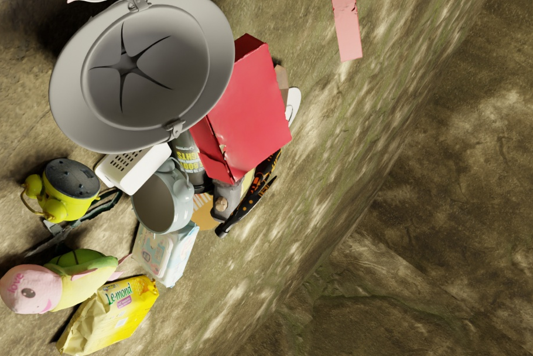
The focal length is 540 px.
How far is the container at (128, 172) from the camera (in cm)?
89.2
